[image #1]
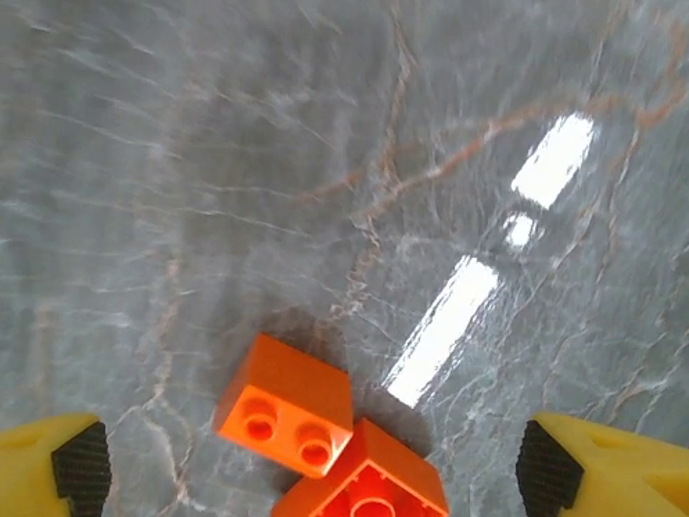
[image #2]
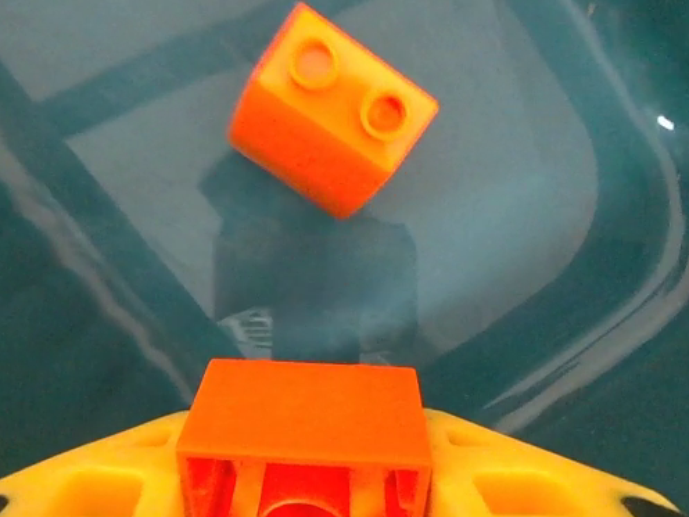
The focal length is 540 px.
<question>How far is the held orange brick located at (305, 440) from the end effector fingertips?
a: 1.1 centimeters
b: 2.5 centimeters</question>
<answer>b</answer>
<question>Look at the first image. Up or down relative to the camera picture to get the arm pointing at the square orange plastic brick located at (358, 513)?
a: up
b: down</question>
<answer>b</answer>
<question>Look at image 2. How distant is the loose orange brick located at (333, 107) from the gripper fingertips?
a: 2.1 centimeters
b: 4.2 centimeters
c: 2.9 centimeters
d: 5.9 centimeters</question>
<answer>d</answer>
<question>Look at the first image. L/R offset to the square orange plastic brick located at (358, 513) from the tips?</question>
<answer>right 1.4 centimeters</answer>
